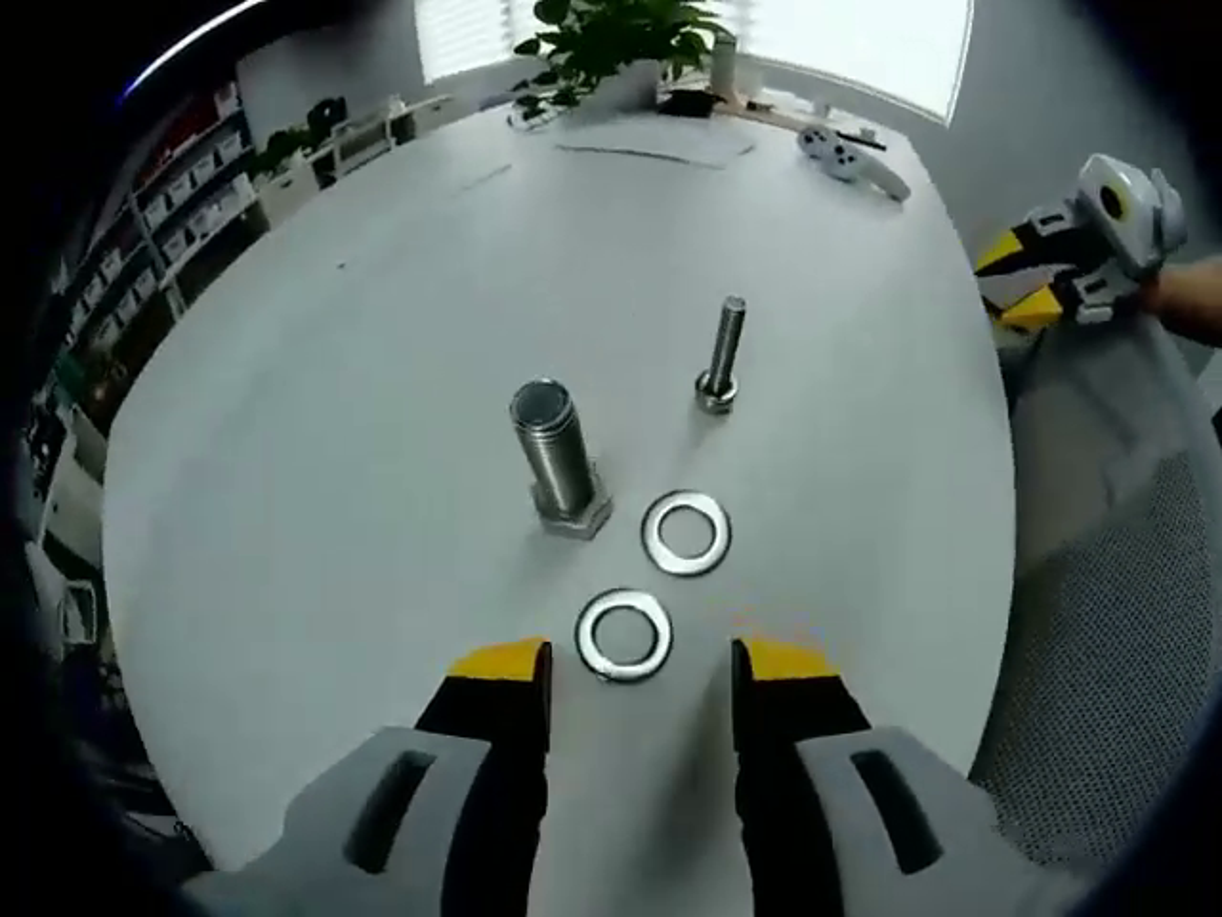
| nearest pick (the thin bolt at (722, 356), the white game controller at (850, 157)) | thin bolt |
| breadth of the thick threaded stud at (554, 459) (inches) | 0.7 |
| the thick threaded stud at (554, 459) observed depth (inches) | 4.7 |
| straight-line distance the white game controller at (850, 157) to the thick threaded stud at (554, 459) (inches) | 22.6 |
